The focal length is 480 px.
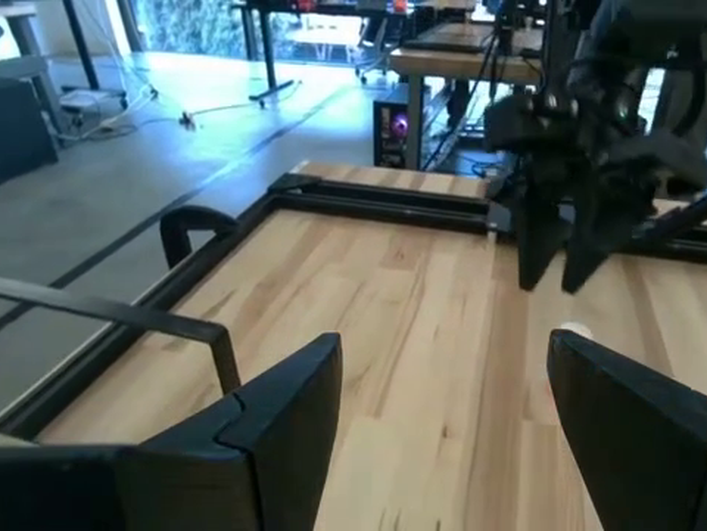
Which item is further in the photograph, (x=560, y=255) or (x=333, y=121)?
(x=333, y=121)

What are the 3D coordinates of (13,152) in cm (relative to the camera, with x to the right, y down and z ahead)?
(-198.3, -66.2, 299.9)

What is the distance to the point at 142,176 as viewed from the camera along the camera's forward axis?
9.810ft

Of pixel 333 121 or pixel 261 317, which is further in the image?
pixel 333 121

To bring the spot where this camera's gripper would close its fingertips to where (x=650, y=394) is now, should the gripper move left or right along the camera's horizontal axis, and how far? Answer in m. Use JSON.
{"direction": "right", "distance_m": 0.024}

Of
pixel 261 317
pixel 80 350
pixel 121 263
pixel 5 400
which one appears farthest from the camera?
pixel 121 263

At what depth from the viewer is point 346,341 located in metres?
0.462

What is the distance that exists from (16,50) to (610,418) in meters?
4.389

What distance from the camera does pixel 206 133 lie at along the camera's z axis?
3.611m

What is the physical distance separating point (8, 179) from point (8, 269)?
3.699 feet

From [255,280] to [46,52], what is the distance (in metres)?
4.347

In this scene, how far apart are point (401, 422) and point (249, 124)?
12.029 ft

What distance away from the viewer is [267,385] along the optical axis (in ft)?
0.258

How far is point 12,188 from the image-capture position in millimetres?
2890

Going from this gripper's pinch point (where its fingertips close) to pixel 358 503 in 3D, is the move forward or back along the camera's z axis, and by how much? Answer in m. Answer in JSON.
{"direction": "forward", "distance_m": 0.215}

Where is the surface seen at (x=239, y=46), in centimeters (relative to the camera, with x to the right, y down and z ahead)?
(-100.6, -195.3, 437.8)

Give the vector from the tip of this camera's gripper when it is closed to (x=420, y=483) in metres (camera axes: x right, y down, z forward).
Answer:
(0.027, 0.134, 0.224)

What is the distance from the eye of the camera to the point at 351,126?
365.4cm

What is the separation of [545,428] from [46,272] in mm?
2282

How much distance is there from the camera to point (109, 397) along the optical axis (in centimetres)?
41.6

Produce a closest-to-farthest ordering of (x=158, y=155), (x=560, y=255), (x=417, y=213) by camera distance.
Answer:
(x=560, y=255) → (x=417, y=213) → (x=158, y=155)

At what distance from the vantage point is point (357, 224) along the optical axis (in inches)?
25.94

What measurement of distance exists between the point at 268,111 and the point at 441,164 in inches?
79.21

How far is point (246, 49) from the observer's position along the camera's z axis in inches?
172.10

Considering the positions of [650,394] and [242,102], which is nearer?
[650,394]

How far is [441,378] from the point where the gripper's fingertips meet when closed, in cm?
32.1

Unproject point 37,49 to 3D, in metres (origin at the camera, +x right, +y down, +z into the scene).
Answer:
(-2.177, -1.497, 3.529)
